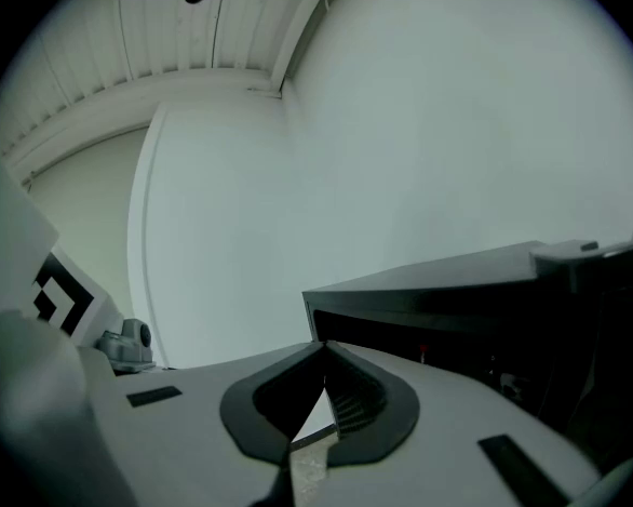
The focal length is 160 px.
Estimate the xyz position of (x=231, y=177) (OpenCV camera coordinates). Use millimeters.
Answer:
(-475, -424, 823)

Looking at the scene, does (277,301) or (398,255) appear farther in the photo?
(277,301)

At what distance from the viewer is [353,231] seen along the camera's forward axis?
2.139ft

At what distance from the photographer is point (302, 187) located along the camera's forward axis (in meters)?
0.954

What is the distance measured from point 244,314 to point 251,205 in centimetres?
55.4

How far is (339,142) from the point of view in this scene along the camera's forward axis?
2.109 feet

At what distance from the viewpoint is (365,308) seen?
16.9cm

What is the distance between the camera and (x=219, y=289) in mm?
708

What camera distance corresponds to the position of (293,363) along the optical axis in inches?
2.76

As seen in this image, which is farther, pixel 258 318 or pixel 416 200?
pixel 258 318

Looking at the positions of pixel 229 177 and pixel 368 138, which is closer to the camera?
pixel 368 138

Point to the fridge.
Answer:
(486, 308)

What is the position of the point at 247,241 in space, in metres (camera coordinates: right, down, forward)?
(-0.346, -0.061, 0.795)

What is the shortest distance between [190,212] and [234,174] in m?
0.317

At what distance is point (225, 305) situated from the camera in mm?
703

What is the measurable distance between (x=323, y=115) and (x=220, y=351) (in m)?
1.281

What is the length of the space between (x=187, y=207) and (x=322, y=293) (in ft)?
2.876

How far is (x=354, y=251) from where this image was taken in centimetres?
65.9
